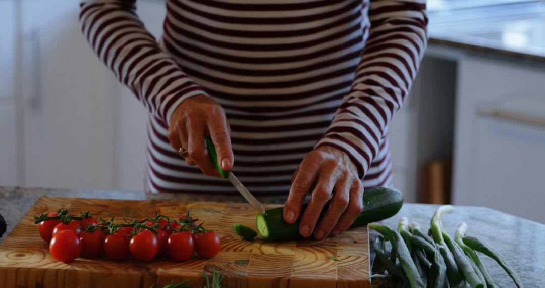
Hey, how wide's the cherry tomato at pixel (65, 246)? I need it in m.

about 0.04 m

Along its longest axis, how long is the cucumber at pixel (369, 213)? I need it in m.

about 0.21 m

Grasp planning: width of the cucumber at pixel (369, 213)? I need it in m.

about 0.05 m

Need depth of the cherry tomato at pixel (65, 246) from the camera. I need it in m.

about 1.42 m

